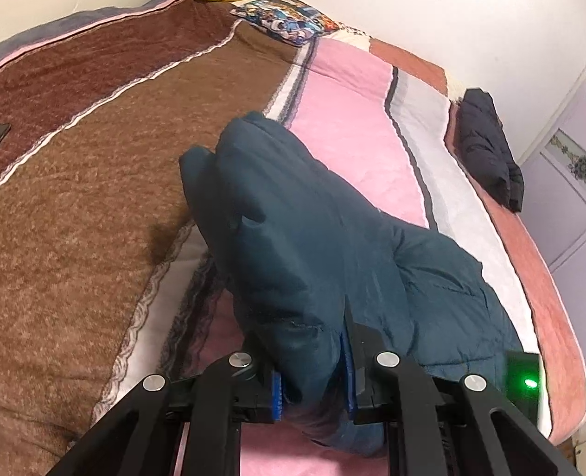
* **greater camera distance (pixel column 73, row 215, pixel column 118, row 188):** pixel column 118, row 188
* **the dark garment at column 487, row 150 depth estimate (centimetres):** 92
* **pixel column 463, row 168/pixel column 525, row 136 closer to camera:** pixel column 463, row 168
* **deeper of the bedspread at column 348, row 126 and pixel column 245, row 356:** bedspread at column 348, row 126
